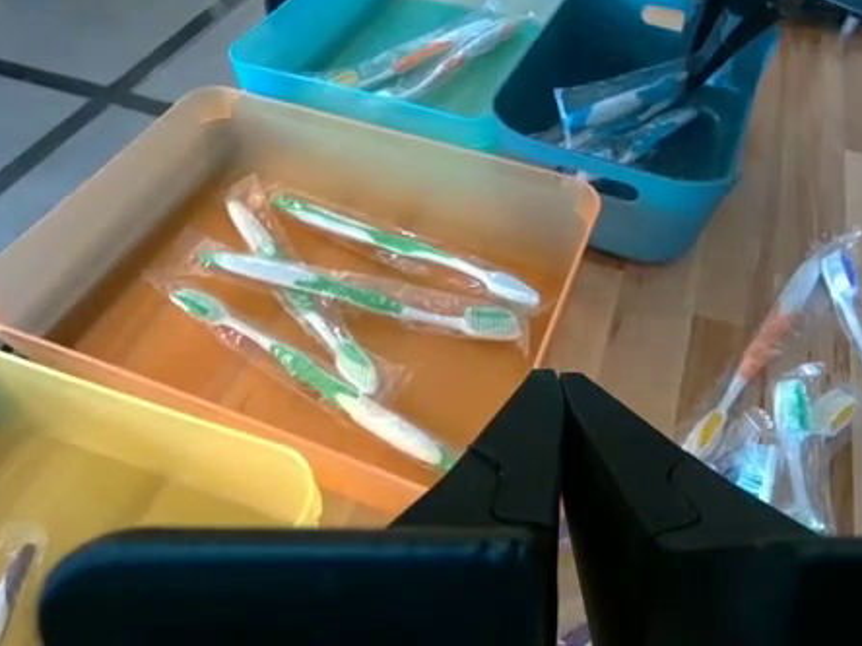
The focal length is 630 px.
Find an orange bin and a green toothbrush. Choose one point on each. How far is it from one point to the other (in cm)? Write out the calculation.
Orange bin: at (61, 297), depth ≈ 32.6 cm
Green toothbrush: at (488, 323), depth ≈ 33.9 cm
Difference across the image ≈ 22.4 cm
Depth difference = 33.9 − 32.6 = 1.3 cm
Total distance = √(difference across the image² + depth difference²) = √(22.4² + 1.3²) = 22.4 cm
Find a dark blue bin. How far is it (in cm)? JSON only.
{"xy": [600, 41], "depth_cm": 47.6}
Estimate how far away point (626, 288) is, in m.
0.375
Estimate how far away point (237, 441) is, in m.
0.243
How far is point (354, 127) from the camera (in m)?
0.365
